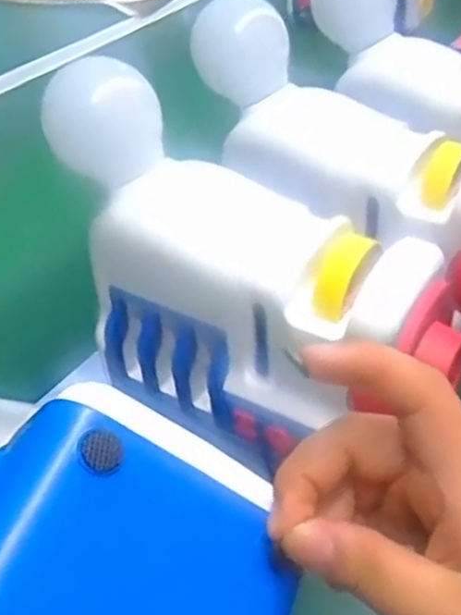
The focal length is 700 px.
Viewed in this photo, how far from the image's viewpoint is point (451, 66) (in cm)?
48.0

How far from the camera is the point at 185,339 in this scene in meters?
0.386

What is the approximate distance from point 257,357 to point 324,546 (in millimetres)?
164

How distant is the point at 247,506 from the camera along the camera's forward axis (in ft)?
0.717

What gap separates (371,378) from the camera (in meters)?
0.198

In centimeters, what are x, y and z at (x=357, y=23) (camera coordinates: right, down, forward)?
(9.0, -20.1, 50.1)

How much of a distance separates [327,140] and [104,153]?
0.143 metres

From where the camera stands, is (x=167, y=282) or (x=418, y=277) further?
(x=167, y=282)

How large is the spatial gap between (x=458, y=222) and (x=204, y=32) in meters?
0.192

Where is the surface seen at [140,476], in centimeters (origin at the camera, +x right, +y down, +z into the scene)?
(-2.6, 4.9, 20.5)

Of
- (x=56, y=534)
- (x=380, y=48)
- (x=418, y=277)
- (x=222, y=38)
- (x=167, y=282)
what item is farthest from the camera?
(x=380, y=48)

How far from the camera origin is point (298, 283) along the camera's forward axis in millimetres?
323

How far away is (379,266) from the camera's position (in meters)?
0.326

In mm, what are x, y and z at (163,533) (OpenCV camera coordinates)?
(-19, 65, 202)

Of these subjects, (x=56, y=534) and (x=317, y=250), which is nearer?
(x=56, y=534)

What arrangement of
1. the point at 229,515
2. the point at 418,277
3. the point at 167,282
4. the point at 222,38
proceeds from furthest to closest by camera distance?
the point at 222,38
the point at 167,282
the point at 418,277
the point at 229,515

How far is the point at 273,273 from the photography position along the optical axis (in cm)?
32.8

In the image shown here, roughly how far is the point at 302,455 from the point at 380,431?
26 mm

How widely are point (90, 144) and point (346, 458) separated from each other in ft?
0.734

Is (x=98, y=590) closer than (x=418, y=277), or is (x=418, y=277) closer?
(x=98, y=590)

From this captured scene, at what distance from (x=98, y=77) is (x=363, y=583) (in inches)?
10.98

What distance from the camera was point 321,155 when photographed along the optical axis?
0.426 m

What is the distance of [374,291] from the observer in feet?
1.034
